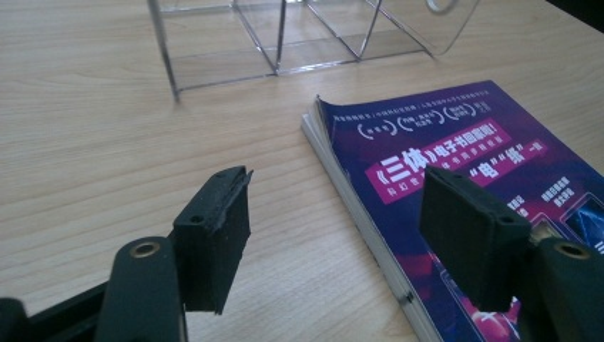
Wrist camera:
How far is the point at (x=506, y=284) from the point at (x=17, y=42), in cm? Just the number.
34
between the point at (x=439, y=148) and the point at (x=506, y=284) which is further from camera
point at (x=439, y=148)
Estimate how far from the lens the point at (x=423, y=264) is. (in cm) Just the number.
15
camera to the point at (x=326, y=16) longer than camera to the point at (x=17, y=42)? Answer yes or no.
Yes.
How much farther from the viewer is the point at (x=248, y=77) than the point at (x=352, y=278), in cm? Just the number.
8
